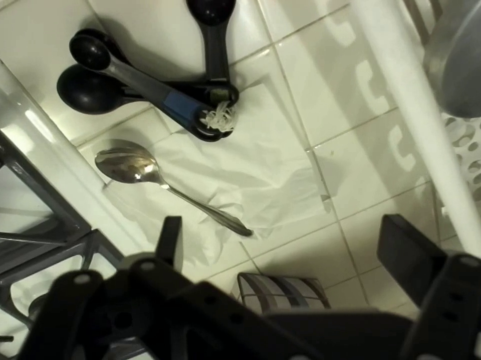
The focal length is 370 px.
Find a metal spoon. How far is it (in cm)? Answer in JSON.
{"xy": [126, 163], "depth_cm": 32.4}
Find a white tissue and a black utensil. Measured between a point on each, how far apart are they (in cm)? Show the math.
White tissue: at (246, 173), depth ≈ 36.4 cm
Black utensil: at (184, 109), depth ≈ 30.2 cm
Difference across the image ≈ 7.6 cm
Depth difference = 36.4 − 30.2 = 6.2 cm
Straight-line distance = √(difference across the image² + depth difference²) = √(7.6² + 6.2²) = 9.8 cm
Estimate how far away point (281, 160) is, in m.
0.36
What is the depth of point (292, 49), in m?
0.31
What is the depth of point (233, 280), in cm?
46.1
